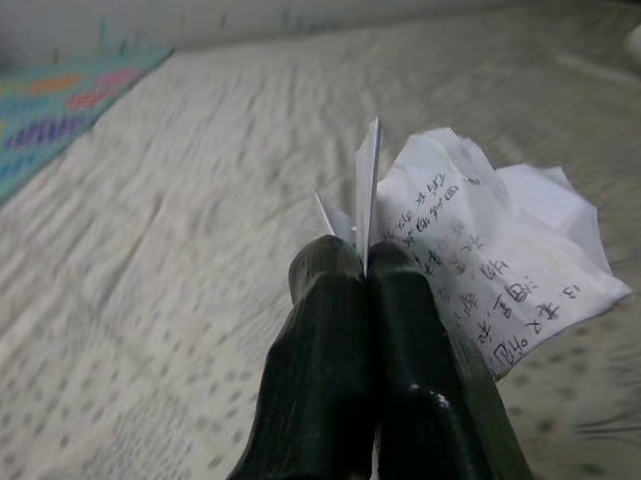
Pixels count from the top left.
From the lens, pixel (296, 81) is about 78.8 centimeters away.
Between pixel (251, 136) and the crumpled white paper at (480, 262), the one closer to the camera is the crumpled white paper at (480, 262).
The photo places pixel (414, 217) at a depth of 11.6 centimeters.
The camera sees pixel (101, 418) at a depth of 26.0 centimeters.
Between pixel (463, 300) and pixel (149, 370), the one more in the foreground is pixel (463, 300).
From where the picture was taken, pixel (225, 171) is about 51.4 centimeters away.
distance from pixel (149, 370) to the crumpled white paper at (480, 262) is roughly 25.4 centimeters
